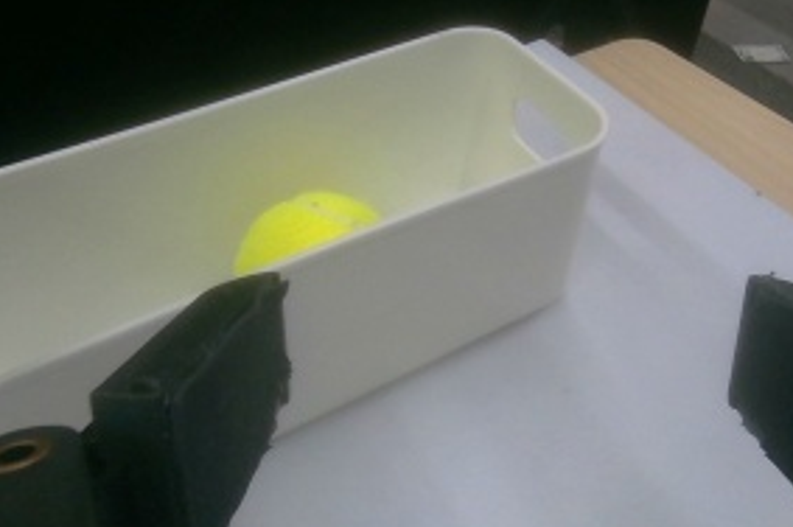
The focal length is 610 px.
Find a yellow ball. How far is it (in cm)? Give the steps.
Location: (306, 228)
Edges: (240, 249), (360, 201)
Apparent span = sqrt((360 - 240)^2 + (249 - 201)^2) = 129 px
Real span ≈ 5.1 cm
Depth = focal length * real span / apparent span = 610 * 5.1 / 129 = 24.1 cm
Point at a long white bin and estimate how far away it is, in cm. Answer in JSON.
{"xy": [477, 250], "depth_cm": 22.2}
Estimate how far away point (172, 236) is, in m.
0.25
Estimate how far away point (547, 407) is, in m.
0.25
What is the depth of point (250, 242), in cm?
24.0
